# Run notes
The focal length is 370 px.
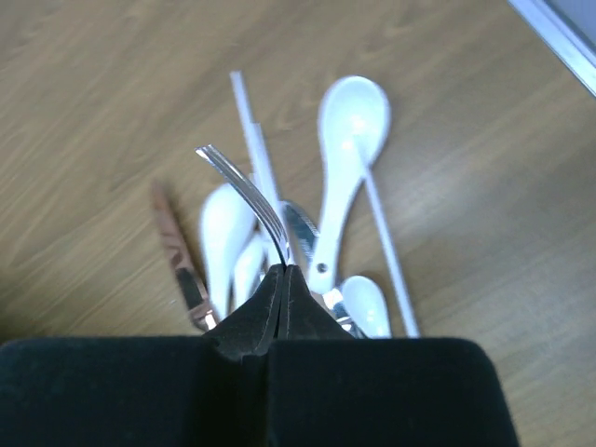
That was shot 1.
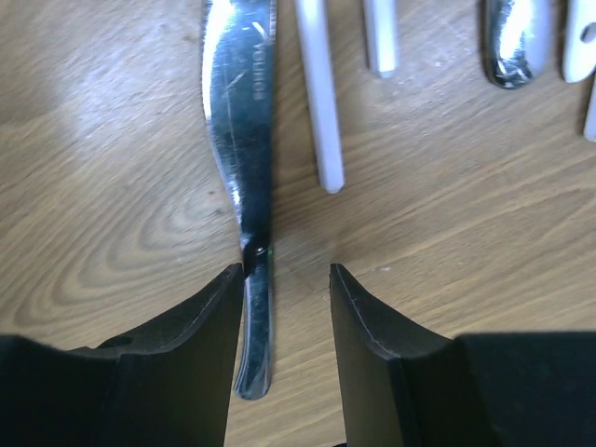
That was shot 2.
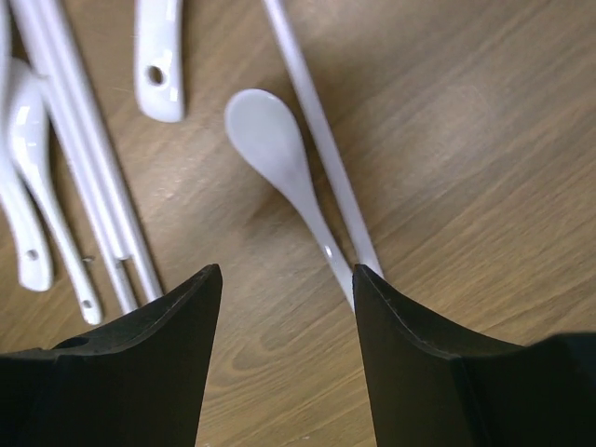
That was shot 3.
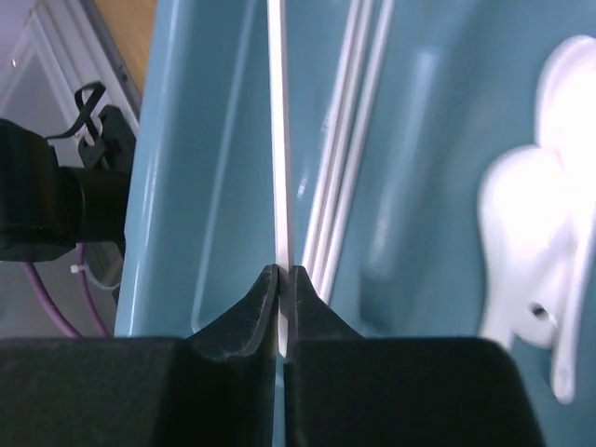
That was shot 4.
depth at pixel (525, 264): 0.171m
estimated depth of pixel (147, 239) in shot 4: 0.196m
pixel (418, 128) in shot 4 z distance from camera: 0.197m
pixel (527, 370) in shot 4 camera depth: 0.179m
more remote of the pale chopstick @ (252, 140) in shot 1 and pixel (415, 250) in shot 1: the pale chopstick @ (252, 140) in shot 1
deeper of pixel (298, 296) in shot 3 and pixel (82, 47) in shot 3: pixel (298, 296) in shot 3
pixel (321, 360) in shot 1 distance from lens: 0.032m
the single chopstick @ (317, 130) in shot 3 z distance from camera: 0.146m
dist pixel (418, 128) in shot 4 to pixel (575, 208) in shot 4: 0.082m
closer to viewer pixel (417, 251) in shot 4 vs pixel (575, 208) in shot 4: pixel (575, 208) in shot 4
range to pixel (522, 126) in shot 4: 0.171m
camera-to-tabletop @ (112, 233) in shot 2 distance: 0.150m
